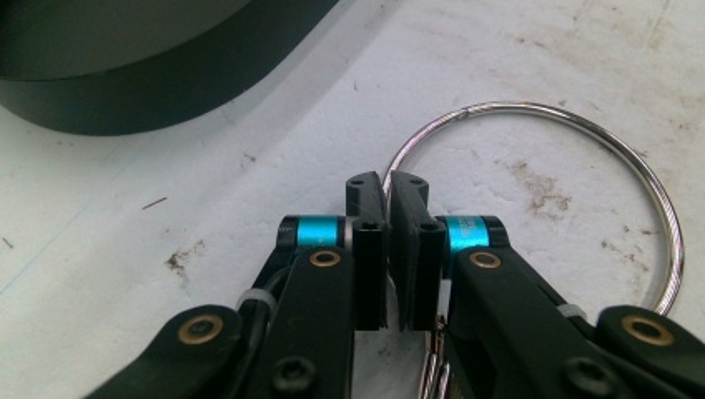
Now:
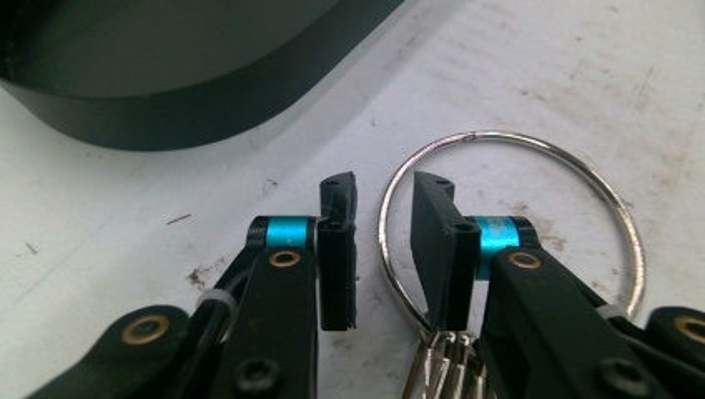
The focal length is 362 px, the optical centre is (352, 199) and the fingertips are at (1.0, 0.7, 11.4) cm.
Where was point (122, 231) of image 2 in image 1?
[97, 220]
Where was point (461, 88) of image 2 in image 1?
[450, 41]
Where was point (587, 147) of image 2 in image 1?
[594, 94]
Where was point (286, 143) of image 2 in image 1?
[263, 115]
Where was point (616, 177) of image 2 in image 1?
[626, 124]
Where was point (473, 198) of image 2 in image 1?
[465, 159]
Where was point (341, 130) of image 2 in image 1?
[321, 96]
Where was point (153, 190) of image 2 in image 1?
[127, 175]
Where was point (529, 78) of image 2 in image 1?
[526, 24]
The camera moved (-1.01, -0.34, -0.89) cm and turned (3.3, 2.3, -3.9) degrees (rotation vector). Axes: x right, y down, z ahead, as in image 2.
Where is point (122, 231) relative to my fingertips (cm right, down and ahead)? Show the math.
Match in image 1: (97, 220)
Lens distortion: small
With the camera's turn undone = (97, 220) rotated by (-3.3, -2.3, 3.9) degrees = (72, 223)
Shift in x = 72 - 122 = -50 px
Pixels from centre = 72 - 352 = -280 px
Depth = (focal length × move right - pixels from centre × move ahead) / shift = (362 × (-1.01) - (-280) × (-0.89)) / (-50) = (-365.62 - 249.2) / (-50) = -614.82 / (-50) = 12.3 cm
Right of the camera = (x - centre x) × depth / focal length = (122 - 352) × 12.3 / 362 = -7.8 cm
Down from the camera = (y - centre y) × depth / focal length = (231 - 199) × 12.3 / 362 = 1.1 cm
Offset = (right, down, depth) - fingertips = (-7.8, 1.1, 12.3) - (1.0, 0.7, 11.4) = (-8.8, 0.4, 0.9) cm
Would the fingertips close on that exact spot? no
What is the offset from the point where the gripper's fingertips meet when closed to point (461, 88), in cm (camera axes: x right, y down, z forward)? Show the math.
Match in image 1: (450, 41)
Lens distortion: small
With the camera's turn undone = (450, 41) rotated by (-3.3, -2.3, 3.9) degrees = (442, 73)
Shift in x = 442 - 461 = -19 px
Pixels from centre = 442 - 352 = 90 px
Depth = (focal length × move right - pixels from centre × move ahead) / shift = (362 × (-1.01) - 90 × (-0.89)) / (-19) = (-365.62 - (-80.1)) / (-19) = -285.52 / (-19) = 15.0 cm
Right of the camera = (x - centre x) × depth / focal length = (461 - 352) × 15.0 / 362 = 4.5 cm
Down from the camera = (y - centre y) × depth / focal length = (88 - 199) × 15.0 / 362 = -4.6 cm
Offset = (right, down, depth) - fingertips = (4.5, -4.6, 15.0) - (1.0, 0.7, 11.4) = (3.5, -5.3, 3.6) cm
Would the fingertips close on that exact spot? no
